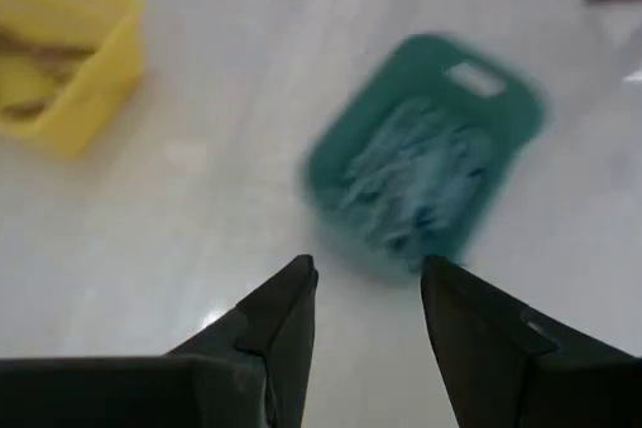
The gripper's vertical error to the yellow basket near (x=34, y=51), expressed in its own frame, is 6.0 cm up.
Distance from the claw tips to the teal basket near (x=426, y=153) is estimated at 19.9 cm.
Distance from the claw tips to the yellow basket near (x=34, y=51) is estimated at 33.1 cm.
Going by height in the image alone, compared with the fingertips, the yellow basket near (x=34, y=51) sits higher.
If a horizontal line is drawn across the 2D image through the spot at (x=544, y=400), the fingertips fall above it.
